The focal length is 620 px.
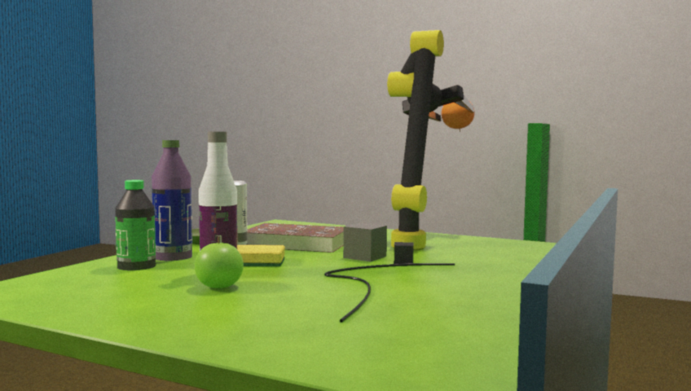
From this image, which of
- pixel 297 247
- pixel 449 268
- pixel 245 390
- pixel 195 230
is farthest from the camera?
pixel 195 230

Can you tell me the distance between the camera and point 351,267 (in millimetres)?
1053

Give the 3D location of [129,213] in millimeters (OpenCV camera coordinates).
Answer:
(-354, 30, 1026)

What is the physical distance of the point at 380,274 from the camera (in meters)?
1.027

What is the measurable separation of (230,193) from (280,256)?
15.6 centimetres

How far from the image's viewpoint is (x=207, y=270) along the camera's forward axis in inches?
35.22

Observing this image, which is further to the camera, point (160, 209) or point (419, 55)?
point (419, 55)

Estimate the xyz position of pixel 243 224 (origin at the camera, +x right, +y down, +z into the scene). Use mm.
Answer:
(-197, 56, 1203)

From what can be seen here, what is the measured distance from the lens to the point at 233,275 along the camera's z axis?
35.69 inches

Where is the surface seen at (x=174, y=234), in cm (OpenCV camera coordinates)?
(-30.4, 6.9, 111.2)

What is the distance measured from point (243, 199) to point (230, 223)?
0.702 ft

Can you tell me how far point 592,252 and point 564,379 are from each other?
261mm

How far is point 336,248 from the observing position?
123.1cm

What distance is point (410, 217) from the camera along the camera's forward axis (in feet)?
4.049

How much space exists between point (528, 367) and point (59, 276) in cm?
78.6

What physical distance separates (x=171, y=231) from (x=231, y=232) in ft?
0.573

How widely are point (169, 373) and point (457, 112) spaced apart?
104.8 cm

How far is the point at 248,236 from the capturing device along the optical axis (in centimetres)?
124.9

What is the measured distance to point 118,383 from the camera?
2468mm

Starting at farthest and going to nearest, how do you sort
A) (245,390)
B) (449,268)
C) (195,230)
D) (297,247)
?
(195,230) > (297,247) > (449,268) > (245,390)

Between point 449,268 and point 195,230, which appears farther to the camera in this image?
point 195,230

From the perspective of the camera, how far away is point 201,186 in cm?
98.6
